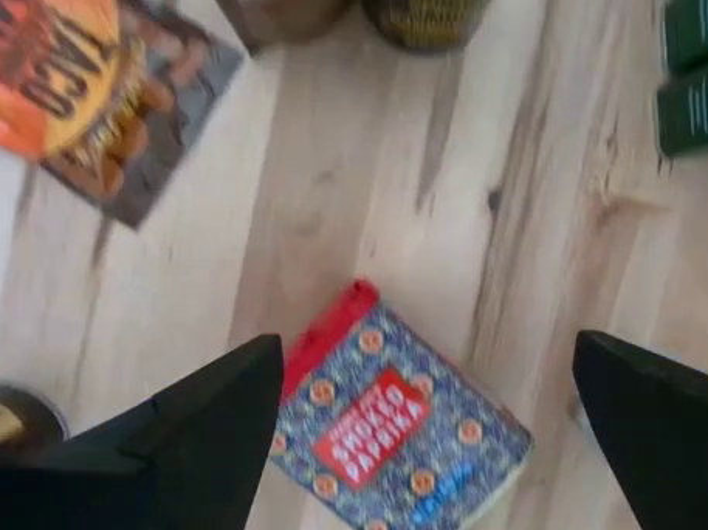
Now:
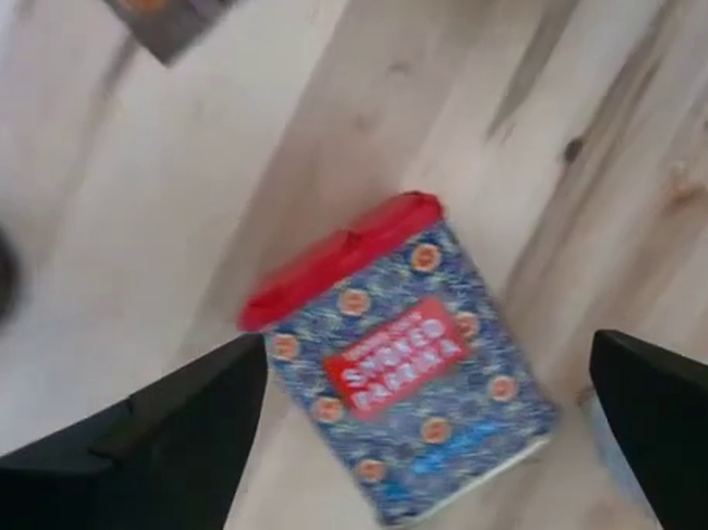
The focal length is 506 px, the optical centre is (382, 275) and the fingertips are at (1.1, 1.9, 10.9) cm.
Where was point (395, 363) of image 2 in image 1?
[372, 433]
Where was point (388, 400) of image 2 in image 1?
[375, 466]
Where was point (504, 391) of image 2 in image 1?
[473, 433]
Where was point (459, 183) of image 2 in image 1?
[402, 256]
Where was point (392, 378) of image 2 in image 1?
[373, 447]
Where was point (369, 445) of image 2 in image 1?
[369, 507]
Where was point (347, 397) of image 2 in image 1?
[340, 471]
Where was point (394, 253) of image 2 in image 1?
[343, 343]
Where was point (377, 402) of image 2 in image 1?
[366, 469]
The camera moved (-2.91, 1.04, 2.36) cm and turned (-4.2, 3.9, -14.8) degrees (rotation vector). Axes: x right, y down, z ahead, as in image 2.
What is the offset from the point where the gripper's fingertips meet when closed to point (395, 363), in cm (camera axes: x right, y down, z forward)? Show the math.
In image 1: (372, 433)
Lens distortion: small
With the camera's turn undone = (372, 433) rotated by (4.2, -3.9, 14.8) degrees = (303, 382)
Shift in x = 303 − 395 = -92 px
Pixels from centre = 303 − 382 = -79 px
Depth = (focal length × move right − pixels from centre × move ahead) ÷ shift = (506 × (-2.91) − (-79) × 2.36) ÷ (-92) = (-1472.46 − (-186.44)) ÷ (-92) = -1286.02 ÷ (-92) = 14.0 cm
Right of the camera = (x − centre x) × depth ÷ focal length = (395 − 382) × 14.0 ÷ 506 = 0.4 cm
Down from the camera = (y − centre y) × depth ÷ focal length = (363 − 275) × 14.0 ÷ 506 = 2.4 cm
Offset = (right, down, depth) − fingertips = (0.4, 2.4, 14.0) − (1.1, 1.9, 10.9) = (-0.7, 0.5, 3.1) cm
Between the fingers? no
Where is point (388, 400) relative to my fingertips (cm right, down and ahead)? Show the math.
In image 1: (375, 466)
Lens distortion: small
With the camera's turn undone = (375, 466) rotated by (4.2, -3.9, 14.8) degrees = (298, 414)
Shift in x = 298 − 388 = -90 px
Pixels from centre = 298 − 382 = -84 px
Depth = (focal length × move right − pixels from centre × move ahead) ÷ shift = (506 × (-2.91) − (-84) × 2.36) ÷ (-90) = (-1472.46 − (-198.24)) ÷ (-90) = -1274.22 ÷ (-90) = 14.2 cm
Right of the camera = (x − centre x) × depth ÷ focal length = (388 − 382) × 14.2 ÷ 506 = 0.2 cm
Down from the camera = (y − centre y) × depth ÷ focal length = (400 − 275) × 14.2 ÷ 506 = 3.5 cm
Offset = (right, down, depth) − fingertips = (0.2, 3.5, 14.2) − (1.1, 1.9, 10.9) = (-0.9, 1.6, 3.3) cm
Between the fingers? no
